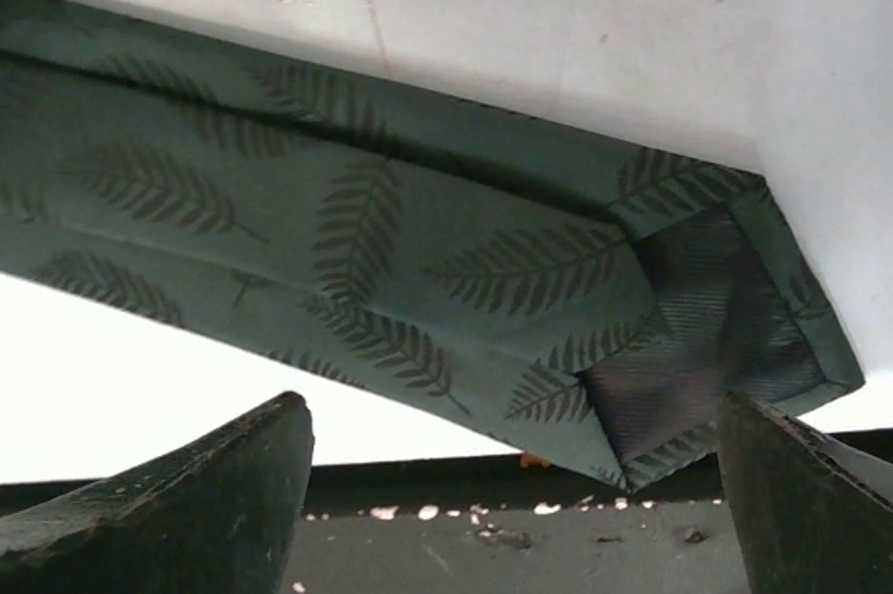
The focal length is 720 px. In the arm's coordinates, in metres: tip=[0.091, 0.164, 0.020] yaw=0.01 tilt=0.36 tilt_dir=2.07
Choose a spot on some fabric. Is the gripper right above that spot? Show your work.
Fabric: pixel (389, 233)
Going straight down, the gripper lands at: (519, 384)
Offset right in the picture ≈ -0.026 m
Offset up in the picture ≈ 0.036 m
Picture right, in the arm's axes = (cos(yaw), sin(yaw)) = (cos(0.01), sin(0.01)) = (1.000, 0.010)
Picture up, in the arm's axes = (-sin(yaw), cos(yaw)) = (-0.010, 1.000)
Move = offset right · picture right + offset up · picture up = -0.026 · (1.000, 0.010) + 0.036 · (-0.010, 1.000) = (-0.026, 0.036) m
New position = tip + move = (0.091, 0.164) + (-0.026, 0.036) = (0.065, 0.200) m
Distance to move = √((-0.026)² + 0.036²) = 0.044 m
Lined up (within 0.02 m)? 0.044 ≥ 0.02, so no
